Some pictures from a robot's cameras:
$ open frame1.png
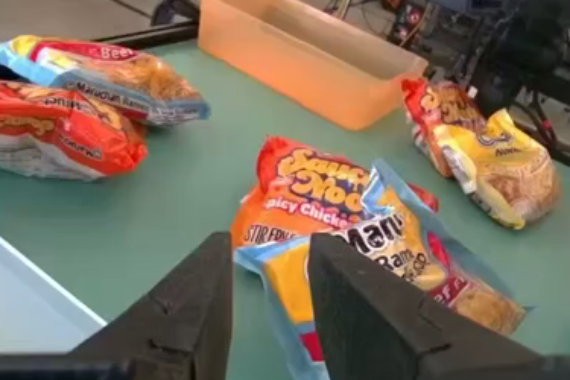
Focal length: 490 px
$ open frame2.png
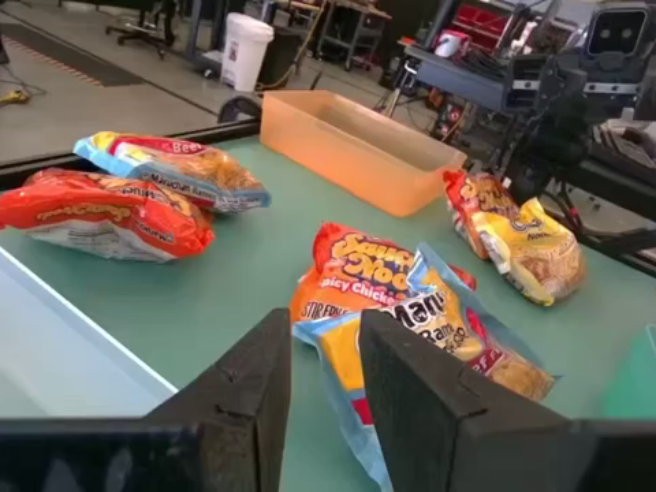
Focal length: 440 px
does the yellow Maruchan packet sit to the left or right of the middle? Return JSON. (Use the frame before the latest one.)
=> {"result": "right"}
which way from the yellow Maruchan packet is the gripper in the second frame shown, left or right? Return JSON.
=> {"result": "left"}
